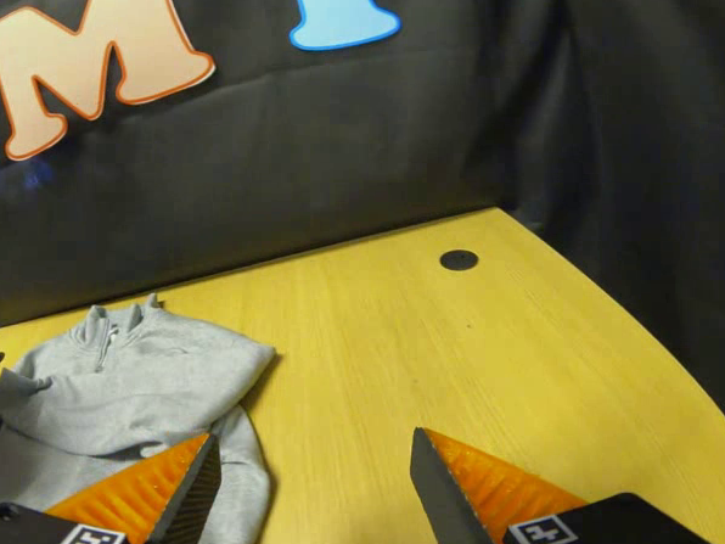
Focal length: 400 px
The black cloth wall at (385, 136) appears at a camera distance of 562 millimeters.
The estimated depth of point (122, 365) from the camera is 407 millimeters.
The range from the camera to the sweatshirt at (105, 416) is 318 millimeters.
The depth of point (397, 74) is 519 millimeters.
